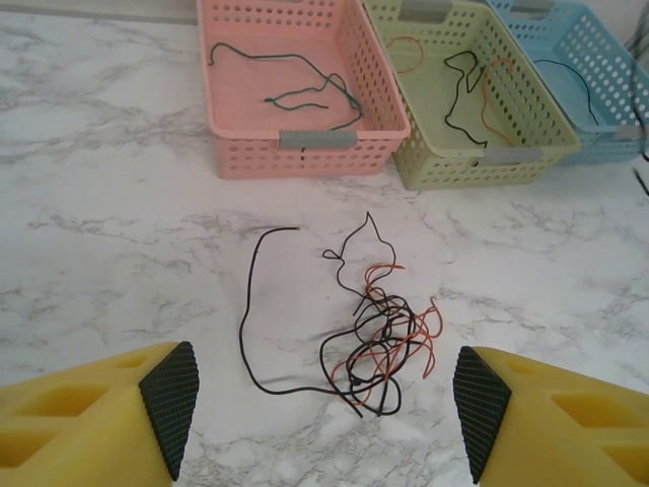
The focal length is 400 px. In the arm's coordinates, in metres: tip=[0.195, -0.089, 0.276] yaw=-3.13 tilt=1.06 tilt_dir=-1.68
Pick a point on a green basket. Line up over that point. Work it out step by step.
Green basket: at (438, 157)
Spot straight below the gripper: (258, 444)
Gap right in the picture ≈ 0.162 m
Gap up in the picture ≈ 0.276 m
Picture right, in the arm's axes = (cos(yaw), sin(yaw)) = (cos(-3.13), sin(-3.13)) = (-1.000, -0.012)
Picture up, in the arm's axes = (-sin(yaw), cos(yaw)) = (0.012, -1.000)
Move = gap right * picture right + gap up * picture up = 0.162 * (-1.000, -0.012) + 0.276 * (0.012, -1.000) = (-0.159, -0.278) m
Goal = tip + move = (0.195, -0.089) + (-0.159, -0.278) = (0.036, -0.367) m
Distance to move = sqrt((-0.159)^2 + (-0.278)^2) = 0.320 m
Lined up before the move (within 0.02 m)? 0.320 >= 0.02, so no
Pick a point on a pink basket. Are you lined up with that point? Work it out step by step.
Pink basket: at (265, 141)
Spot straight below the gripper: (258, 444)
Gap right in the picture ≈ -0.023 m
Gap up in the picture ≈ 0.260 m
Picture right, in the arm's axes = (cos(yaw), sin(yaw)) = (cos(-3.13), sin(-3.13)) = (-1.000, -0.012)
Picture up, in the arm's axes = (-sin(yaw), cos(yaw)) = (0.012, -1.000)
Move = gap right * picture right + gap up * picture up = -0.023 * (-1.000, -0.012) + 0.260 * (0.012, -1.000) = (0.026, -0.260) m
Goal = tip + move = (0.195, -0.089) + (0.026, -0.260) = (0.221, -0.349) m
Distance to move = sqrt(0.026^2 + (-0.260)^2) = 0.261 m
Lined up (within 0.02 m)? 0.261 >= 0.02, so no
